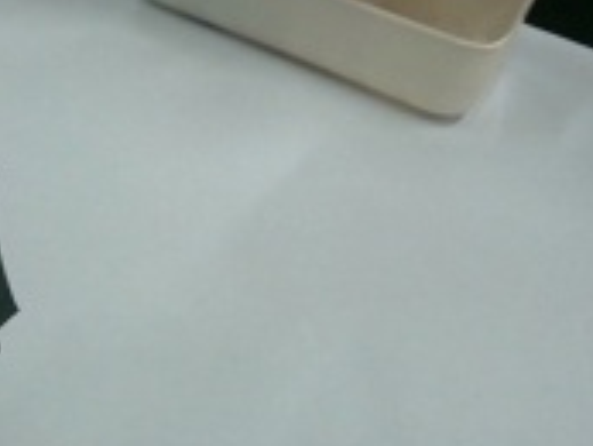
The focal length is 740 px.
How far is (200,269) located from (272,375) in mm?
52

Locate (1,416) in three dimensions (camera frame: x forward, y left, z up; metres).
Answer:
(0.212, 0.083, -0.054)

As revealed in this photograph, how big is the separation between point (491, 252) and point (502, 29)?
198 millimetres

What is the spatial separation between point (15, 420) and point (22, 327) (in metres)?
0.034

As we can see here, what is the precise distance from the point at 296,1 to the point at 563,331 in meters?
0.212

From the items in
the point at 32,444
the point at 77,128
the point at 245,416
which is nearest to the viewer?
the point at 32,444

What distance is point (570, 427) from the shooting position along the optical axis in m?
0.260

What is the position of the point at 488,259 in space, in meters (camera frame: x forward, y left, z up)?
(0.321, -0.081, -0.015)

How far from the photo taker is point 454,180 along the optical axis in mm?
363

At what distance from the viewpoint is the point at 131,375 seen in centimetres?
23.3

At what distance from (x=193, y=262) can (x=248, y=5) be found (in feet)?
0.608

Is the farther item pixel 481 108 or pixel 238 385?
pixel 481 108

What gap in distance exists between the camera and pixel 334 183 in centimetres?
33.8

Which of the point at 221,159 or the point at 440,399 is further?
the point at 221,159

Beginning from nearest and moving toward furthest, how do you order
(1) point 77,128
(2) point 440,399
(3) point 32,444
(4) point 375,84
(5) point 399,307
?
(3) point 32,444
(2) point 440,399
(5) point 399,307
(1) point 77,128
(4) point 375,84

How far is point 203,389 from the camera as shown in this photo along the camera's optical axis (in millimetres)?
236

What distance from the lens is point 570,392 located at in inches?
10.74

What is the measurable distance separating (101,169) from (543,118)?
0.866 feet

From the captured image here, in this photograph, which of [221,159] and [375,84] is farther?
[375,84]

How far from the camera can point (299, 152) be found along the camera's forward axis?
35.1cm

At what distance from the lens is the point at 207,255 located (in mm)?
282

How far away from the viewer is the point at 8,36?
1.224 ft

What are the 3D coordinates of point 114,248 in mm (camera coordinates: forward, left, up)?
(274, 67, -9)
